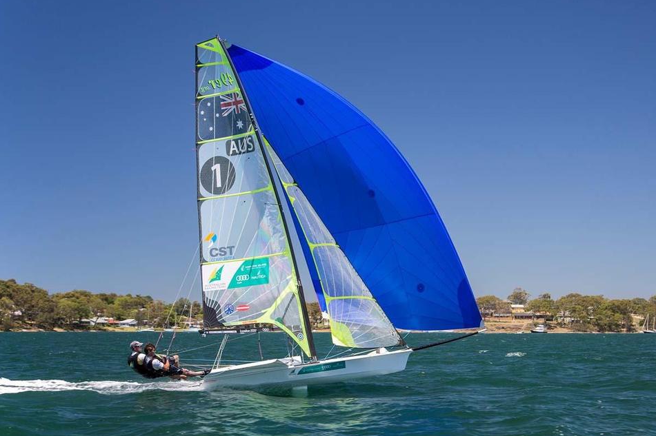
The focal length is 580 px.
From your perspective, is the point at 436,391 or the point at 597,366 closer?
the point at 436,391

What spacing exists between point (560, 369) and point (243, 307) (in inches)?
628

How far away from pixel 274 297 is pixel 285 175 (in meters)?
3.61

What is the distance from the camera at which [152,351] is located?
54.2 ft

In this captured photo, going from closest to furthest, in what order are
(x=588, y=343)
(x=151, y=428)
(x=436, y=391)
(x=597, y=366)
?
1. (x=151, y=428)
2. (x=436, y=391)
3. (x=597, y=366)
4. (x=588, y=343)

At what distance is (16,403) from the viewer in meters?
14.9

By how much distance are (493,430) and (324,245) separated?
22.4 feet

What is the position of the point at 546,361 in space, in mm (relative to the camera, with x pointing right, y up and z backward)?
(11647, -7640, -30796)

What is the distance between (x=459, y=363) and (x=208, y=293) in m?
16.8

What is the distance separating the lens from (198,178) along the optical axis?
17.5m

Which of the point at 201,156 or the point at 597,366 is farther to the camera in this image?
the point at 597,366

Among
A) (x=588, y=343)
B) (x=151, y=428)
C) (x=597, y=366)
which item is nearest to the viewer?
(x=151, y=428)

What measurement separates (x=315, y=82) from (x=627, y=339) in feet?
256

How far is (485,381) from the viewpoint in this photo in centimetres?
2054

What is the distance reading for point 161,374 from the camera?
16.3 m

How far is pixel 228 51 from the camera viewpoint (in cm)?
1771

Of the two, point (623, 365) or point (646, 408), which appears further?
point (623, 365)

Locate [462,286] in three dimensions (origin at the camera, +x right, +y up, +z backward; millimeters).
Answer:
(3725, -1890, -16013)

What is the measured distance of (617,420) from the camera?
13.6m

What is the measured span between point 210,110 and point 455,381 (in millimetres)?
12478

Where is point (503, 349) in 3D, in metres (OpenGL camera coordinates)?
(14.35, -10.75, -47.19)

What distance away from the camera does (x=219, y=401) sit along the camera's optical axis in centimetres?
1517

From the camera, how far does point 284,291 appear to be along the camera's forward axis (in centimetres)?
1686
